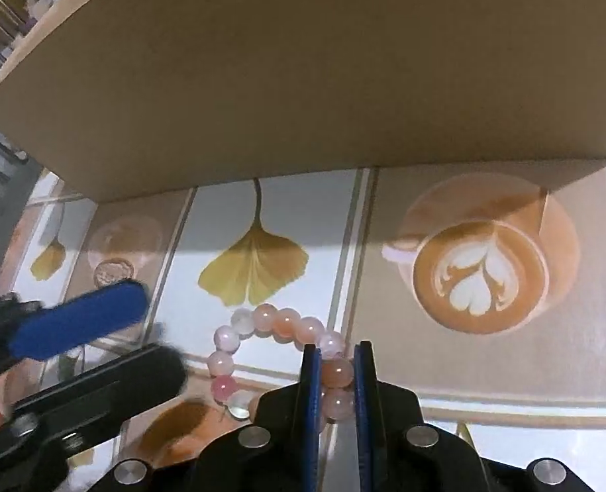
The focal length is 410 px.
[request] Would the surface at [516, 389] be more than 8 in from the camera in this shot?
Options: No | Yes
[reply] No
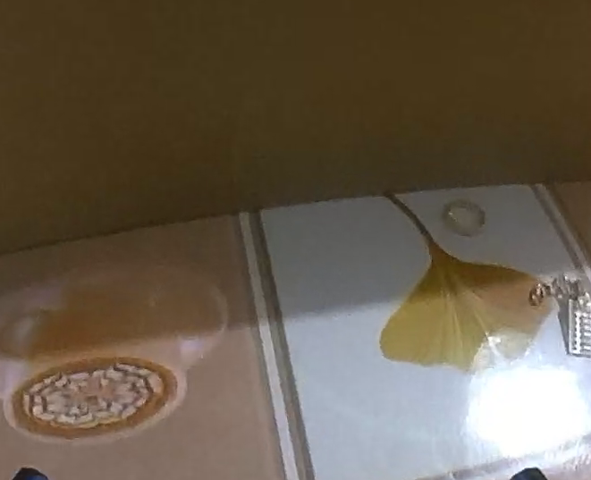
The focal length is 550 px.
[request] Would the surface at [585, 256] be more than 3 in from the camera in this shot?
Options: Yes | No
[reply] Yes
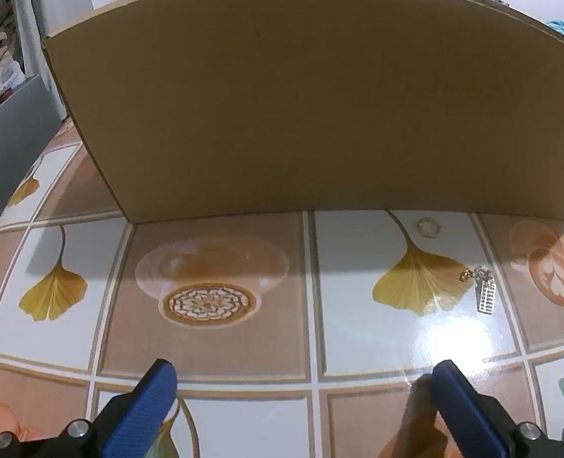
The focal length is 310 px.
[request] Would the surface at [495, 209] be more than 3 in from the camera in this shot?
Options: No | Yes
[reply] Yes
